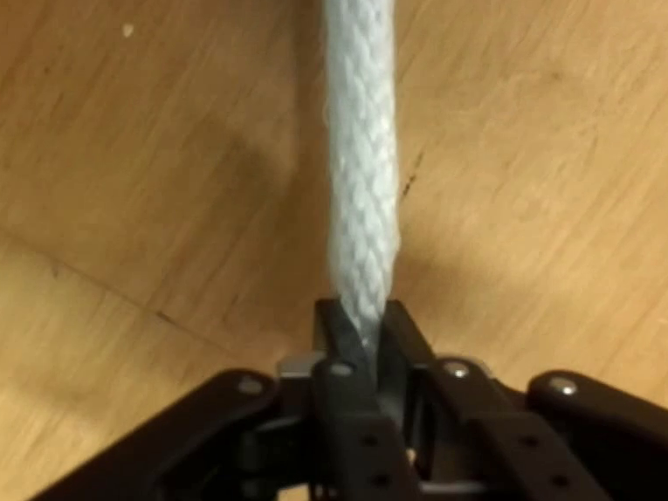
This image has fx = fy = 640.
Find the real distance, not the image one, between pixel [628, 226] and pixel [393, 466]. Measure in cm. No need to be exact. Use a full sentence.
The direct distance between pixel [628, 226] and pixel [393, 466] works out to 14 centimeters.
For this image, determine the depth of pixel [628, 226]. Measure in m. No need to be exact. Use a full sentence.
Seen from the camera, pixel [628, 226] lies at a depth of 0.21 meters.
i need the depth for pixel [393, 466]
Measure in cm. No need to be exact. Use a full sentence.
The camera is separated from pixel [393, 466] by 9 centimeters.
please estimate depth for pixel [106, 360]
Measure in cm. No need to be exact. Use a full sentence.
Pixel [106, 360] lies at roughly 18 centimeters from the camera.
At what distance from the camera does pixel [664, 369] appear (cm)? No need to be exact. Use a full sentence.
The distance from the camera to pixel [664, 369] is 22 centimeters.
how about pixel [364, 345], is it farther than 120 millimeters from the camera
Yes.
